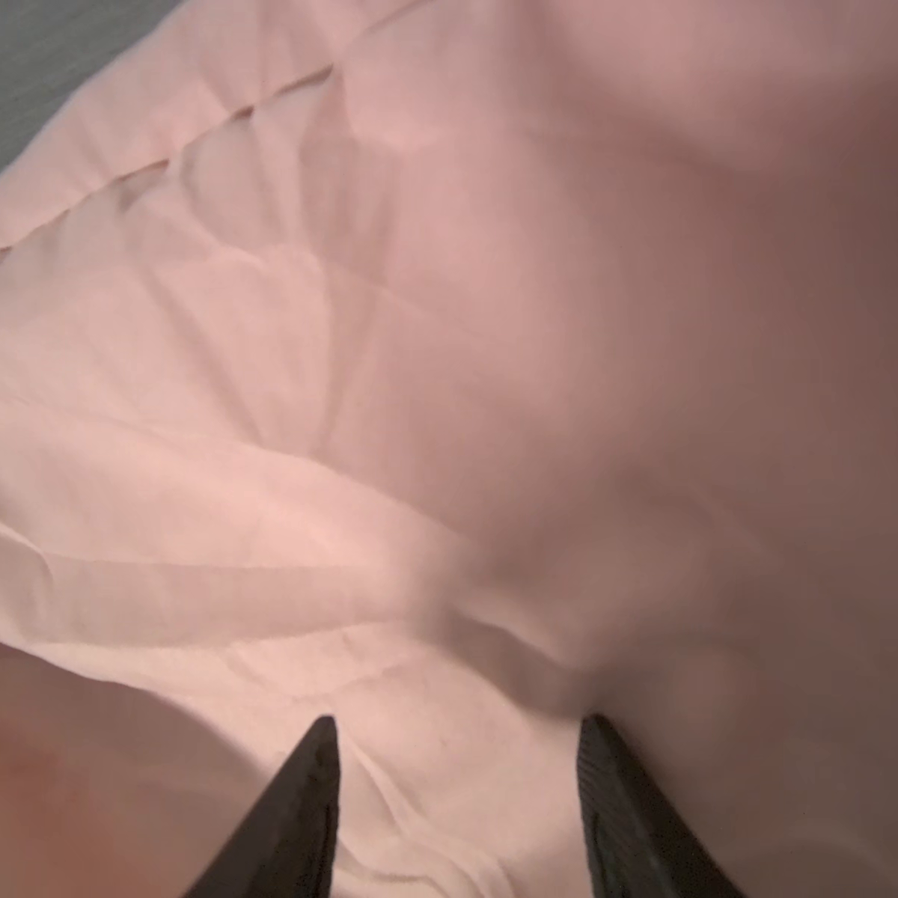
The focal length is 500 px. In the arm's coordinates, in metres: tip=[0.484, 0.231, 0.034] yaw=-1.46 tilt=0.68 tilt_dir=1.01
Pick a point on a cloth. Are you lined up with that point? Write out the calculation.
Cloth: at (283, 405)
Spot straight below the gripper: (496, 706)
Error right in the picture ≈ -0.037 m
Error up in the picture ≈ 0.058 m
Picture right, in the arm's axes = (cos(yaw), sin(yaw)) = (cos(-1.46), sin(-1.46)) = (0.111, -0.994)
Picture up, in the arm's axes = (-sin(yaw), cos(yaw)) = (0.994, 0.111)
Move = error right * picture right + error up * picture up = -0.037 * (0.111, -0.994) + 0.058 * (0.994, 0.111) = (0.054, 0.043) m
Target = tip + move = (0.484, 0.231) + (0.054, 0.043) = (0.538, 0.274) m
Length of the move = sqrt(0.054^2 + 0.043^2) = 0.069 m
Lined up (within 0.02 m)? 0.069 >= 0.02, so no
